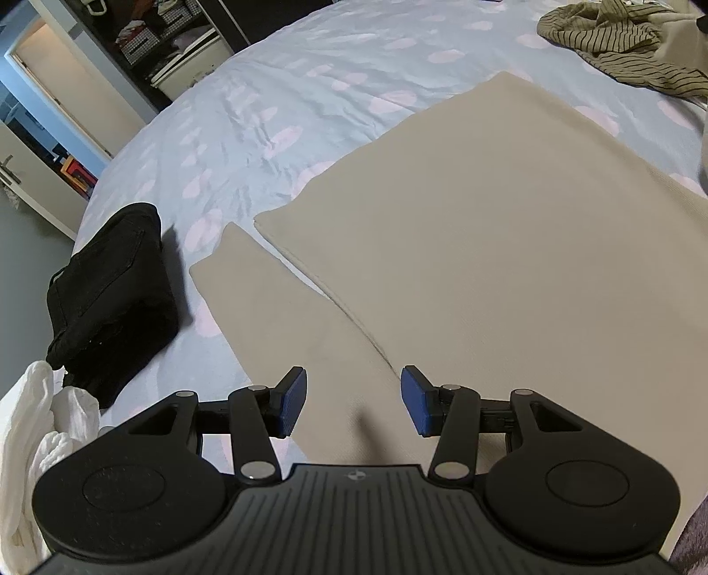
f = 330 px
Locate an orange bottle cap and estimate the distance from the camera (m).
not in the image
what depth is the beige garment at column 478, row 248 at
about 0.271 m
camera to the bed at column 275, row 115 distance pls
about 0.546 m
